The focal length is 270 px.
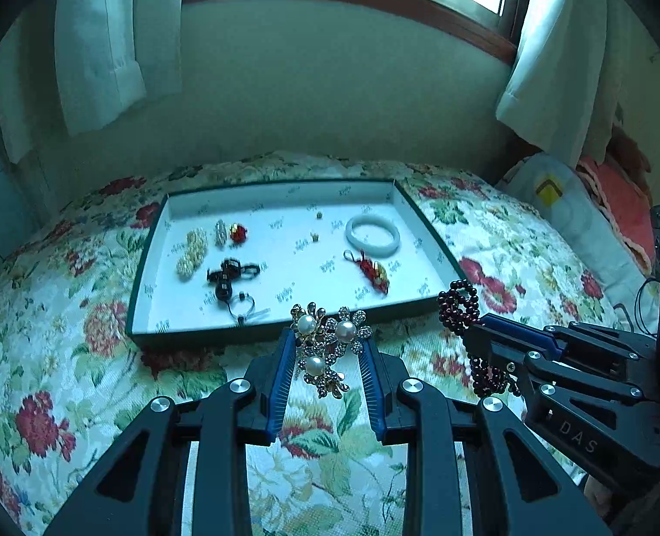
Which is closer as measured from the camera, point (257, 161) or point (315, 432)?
point (315, 432)

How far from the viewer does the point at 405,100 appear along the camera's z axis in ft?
1.711

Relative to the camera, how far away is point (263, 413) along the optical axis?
6.9 cm

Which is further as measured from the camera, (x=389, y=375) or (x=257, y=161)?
(x=257, y=161)

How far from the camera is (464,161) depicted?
684mm

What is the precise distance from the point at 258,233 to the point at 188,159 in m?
0.327

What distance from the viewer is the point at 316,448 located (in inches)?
6.56

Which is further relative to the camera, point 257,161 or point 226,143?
point 226,143

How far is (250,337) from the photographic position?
0.690ft

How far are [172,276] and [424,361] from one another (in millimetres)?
271

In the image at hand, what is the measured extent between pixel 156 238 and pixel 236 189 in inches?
4.88

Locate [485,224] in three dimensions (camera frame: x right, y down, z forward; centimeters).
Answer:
(26.9, -7.5, 40.3)

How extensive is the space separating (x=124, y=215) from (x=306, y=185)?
0.311m

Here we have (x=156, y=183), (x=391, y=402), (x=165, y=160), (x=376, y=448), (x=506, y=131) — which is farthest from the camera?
(x=506, y=131)

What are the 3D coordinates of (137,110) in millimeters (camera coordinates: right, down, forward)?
(-385, -319, 362)

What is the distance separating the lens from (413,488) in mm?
42

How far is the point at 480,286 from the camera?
11.87 inches

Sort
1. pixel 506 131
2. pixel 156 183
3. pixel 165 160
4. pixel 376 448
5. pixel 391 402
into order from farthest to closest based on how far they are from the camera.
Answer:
pixel 506 131, pixel 165 160, pixel 156 183, pixel 376 448, pixel 391 402

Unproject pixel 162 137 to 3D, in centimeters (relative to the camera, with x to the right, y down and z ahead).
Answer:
(-34.3, -26.9, 42.2)

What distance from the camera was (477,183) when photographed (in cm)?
55.9

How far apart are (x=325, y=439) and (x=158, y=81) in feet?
1.750

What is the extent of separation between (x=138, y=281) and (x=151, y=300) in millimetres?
27

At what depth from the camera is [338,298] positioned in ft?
0.866
